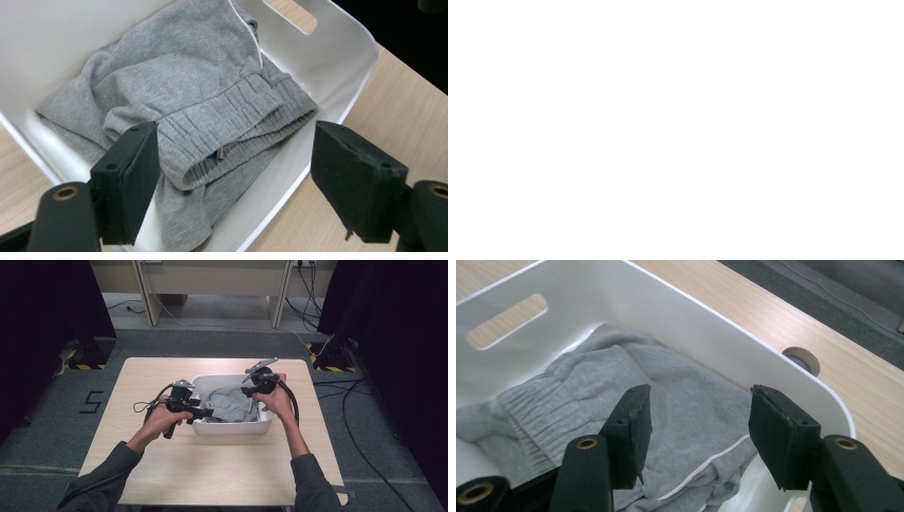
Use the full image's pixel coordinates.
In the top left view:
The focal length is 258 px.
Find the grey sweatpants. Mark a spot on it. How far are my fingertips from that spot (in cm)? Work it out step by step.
Where the fingertips would meet: at (238, 136), depth ≈ 11.4 cm
Grey sweatpants: at (202, 96), depth ≈ 22.1 cm
Ahead = object depth - fingertip depth = 22.1 - 11.4 = 10.7 cm
Right of the fingertips ≈ -2.1 cm
Down from the fingertips ≈ -2.7 cm
Straight-line distance = √(ahead² + right² + down²) = √(10.7² + (-2.1)² + (-2.7)²) = 11.2 cm
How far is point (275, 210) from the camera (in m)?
0.129
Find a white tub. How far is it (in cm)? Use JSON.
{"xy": [331, 43], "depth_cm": 27.0}
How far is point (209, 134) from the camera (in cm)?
19.3
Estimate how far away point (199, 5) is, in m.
0.268
